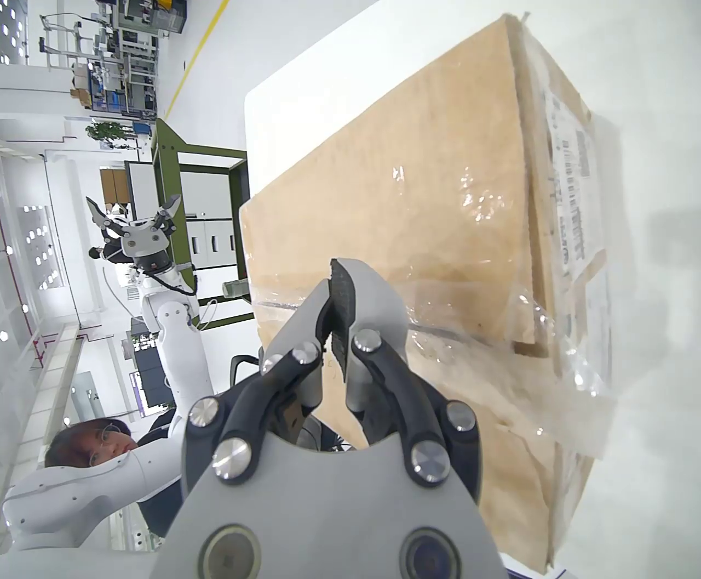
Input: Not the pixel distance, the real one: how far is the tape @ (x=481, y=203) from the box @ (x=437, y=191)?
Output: Just about 2 cm.
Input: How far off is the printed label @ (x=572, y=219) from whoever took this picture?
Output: It's about 11 cm away.
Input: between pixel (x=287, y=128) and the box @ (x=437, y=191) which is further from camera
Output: Pixel (x=287, y=128), by depth.
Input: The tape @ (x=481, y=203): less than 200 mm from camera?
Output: Yes.
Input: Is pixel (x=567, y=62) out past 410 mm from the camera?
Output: No.
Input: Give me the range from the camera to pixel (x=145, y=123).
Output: 450 cm or so.
